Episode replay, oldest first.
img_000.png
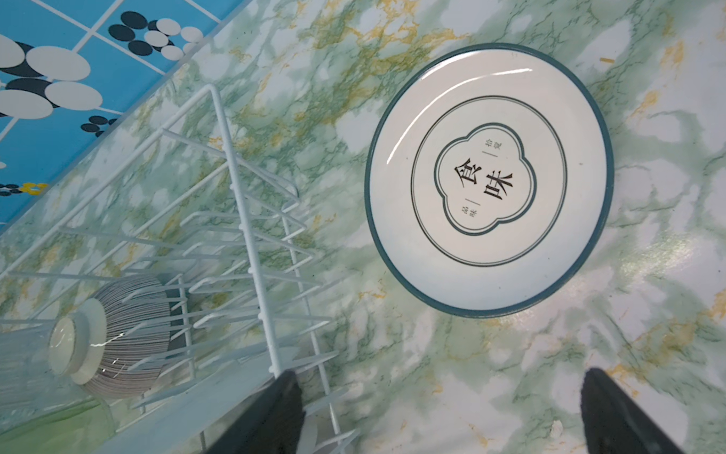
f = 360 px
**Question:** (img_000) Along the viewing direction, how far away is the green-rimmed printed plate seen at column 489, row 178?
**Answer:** About 23.7 cm.

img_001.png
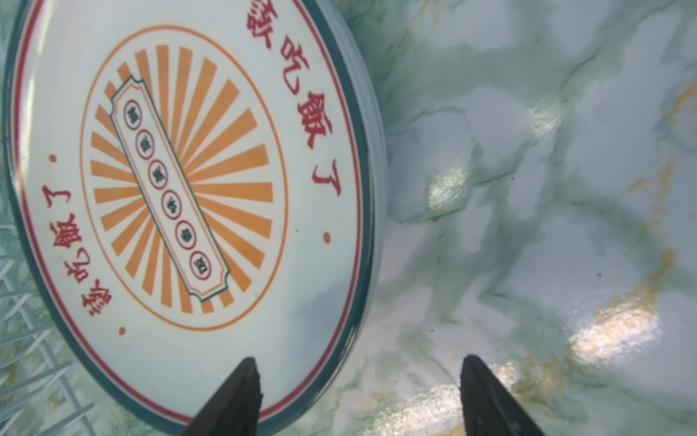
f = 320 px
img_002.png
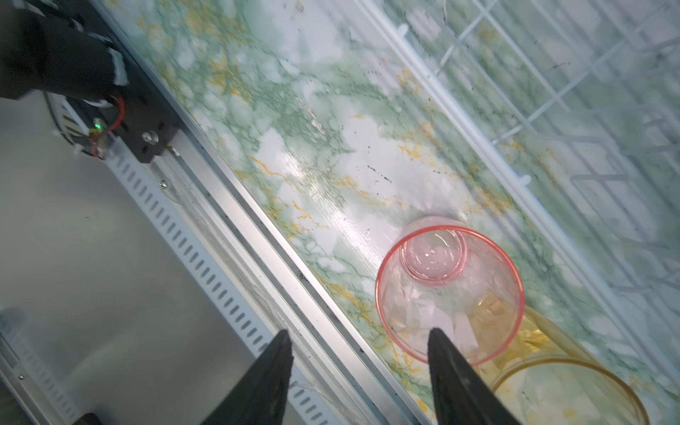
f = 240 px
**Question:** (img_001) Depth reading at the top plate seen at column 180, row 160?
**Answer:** About 12.6 cm.

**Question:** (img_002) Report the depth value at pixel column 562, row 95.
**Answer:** About 19.0 cm.

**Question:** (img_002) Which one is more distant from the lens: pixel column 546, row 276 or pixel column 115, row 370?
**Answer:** Pixel column 115, row 370.

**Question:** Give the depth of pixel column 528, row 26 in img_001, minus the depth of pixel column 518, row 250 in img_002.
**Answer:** -11.8 cm.

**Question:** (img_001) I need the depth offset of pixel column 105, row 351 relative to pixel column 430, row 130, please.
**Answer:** About 4.0 cm.

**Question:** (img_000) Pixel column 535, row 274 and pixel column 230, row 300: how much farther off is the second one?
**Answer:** About 19.9 cm.

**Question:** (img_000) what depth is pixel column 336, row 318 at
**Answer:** About 32.7 cm.

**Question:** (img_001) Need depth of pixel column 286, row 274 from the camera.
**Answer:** About 11.4 cm.

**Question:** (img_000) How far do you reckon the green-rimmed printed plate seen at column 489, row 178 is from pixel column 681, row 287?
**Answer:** About 13.0 cm.

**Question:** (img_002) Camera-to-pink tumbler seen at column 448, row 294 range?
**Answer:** About 23.0 cm.

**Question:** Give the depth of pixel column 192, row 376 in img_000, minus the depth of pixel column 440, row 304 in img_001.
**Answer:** 31.0 cm.

